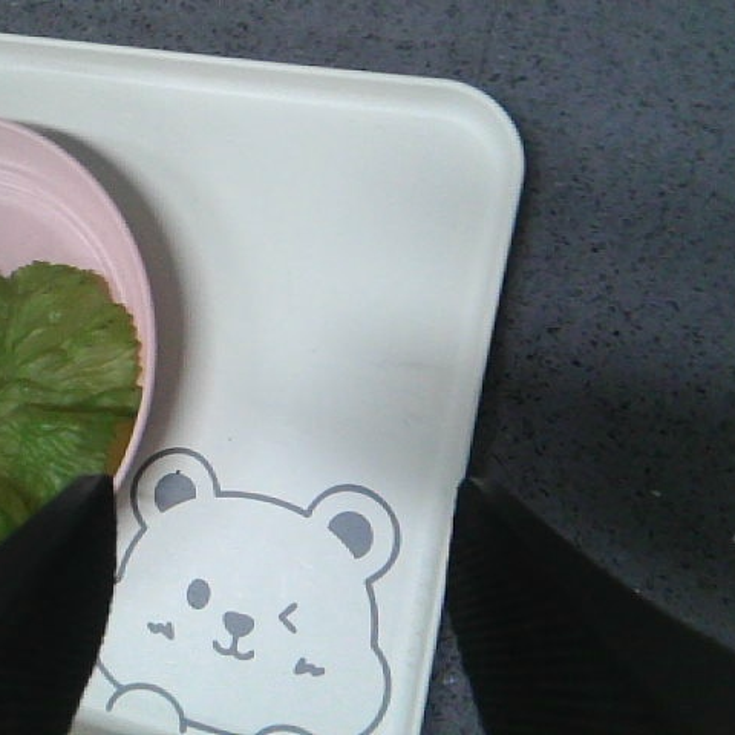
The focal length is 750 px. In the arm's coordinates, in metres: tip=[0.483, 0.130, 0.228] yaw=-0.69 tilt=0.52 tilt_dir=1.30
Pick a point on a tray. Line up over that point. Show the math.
Tray: at (320, 215)
Where the gripper would land: (373, 467)
Offset right in the image ~ -0.021 m
Offset up in the image ~ 0.096 m
Image right, in the arm's axes = (cos(yaw), sin(yaw)) = (cos(-0.69), sin(-0.69)) = (0.771, -0.637)
Image up, in the arm's axes = (-sin(yaw), cos(yaw)) = (0.637, 0.771)
Move = offset right * image right + offset up * image up = -0.021 * (0.771, -0.637) + 0.096 * (0.637, 0.771) = (0.045, 0.087) m
Goal = tip + move = (0.483, 0.130) + (0.045, 0.087) = (0.528, 0.217) m
Length of the move = sqrt(0.045**2 + 0.087**2) = 0.098 m
Lined up already (within 0.02 m)? 0.098 >= 0.02, so no
